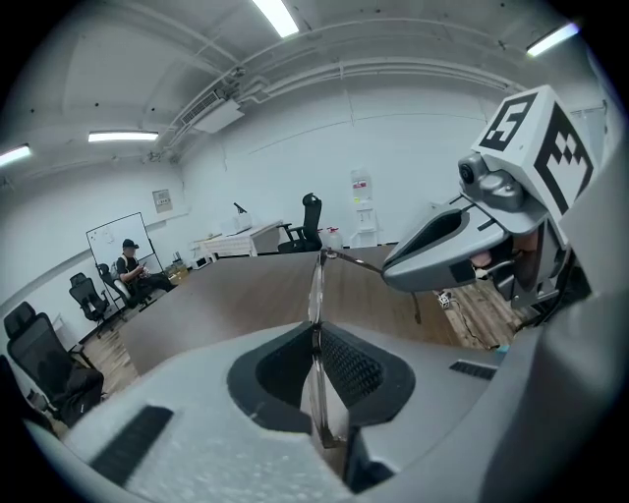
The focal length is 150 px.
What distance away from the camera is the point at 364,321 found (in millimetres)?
322

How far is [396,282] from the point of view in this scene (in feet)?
0.38

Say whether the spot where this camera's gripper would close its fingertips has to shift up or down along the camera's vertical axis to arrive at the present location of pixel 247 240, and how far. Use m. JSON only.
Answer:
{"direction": "up", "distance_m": 0.169}

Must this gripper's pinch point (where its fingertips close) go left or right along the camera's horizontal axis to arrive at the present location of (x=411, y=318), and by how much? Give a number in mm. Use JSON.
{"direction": "right", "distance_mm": 217}

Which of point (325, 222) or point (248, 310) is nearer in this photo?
point (248, 310)

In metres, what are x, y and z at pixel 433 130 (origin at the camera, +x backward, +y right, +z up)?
(-1.524, 1.815, 1.812)

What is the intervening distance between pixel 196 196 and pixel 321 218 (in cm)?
319.7

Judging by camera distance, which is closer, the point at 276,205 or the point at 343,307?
the point at 343,307

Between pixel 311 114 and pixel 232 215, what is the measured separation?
2.46 metres

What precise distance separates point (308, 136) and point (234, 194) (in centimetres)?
181.4

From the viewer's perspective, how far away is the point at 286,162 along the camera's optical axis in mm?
2283

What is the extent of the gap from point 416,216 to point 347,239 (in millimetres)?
1203

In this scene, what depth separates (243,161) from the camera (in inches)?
96.22

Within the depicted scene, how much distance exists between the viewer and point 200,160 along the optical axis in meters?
2.64

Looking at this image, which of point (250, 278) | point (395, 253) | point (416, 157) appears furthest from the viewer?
point (416, 157)

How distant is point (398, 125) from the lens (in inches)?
65.38

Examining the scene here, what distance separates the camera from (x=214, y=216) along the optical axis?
3.06 metres

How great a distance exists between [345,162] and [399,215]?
1.19 metres

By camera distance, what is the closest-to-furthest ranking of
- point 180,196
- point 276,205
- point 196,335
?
1. point 196,335
2. point 276,205
3. point 180,196

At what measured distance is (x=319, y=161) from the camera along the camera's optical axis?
85.03 inches

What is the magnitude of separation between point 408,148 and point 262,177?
8.044 ft

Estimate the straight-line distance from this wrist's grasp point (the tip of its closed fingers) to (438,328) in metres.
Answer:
0.32

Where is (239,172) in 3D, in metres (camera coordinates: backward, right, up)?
(-2.540, -1.466, 1.497)

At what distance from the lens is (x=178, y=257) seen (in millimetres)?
2950

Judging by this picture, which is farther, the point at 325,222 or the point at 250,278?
the point at 325,222

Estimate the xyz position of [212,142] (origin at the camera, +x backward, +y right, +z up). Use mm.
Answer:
(-2424, -2186, 2287)

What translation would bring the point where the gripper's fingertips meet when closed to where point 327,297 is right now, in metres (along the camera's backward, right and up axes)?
(-0.326, 0.032, -0.093)
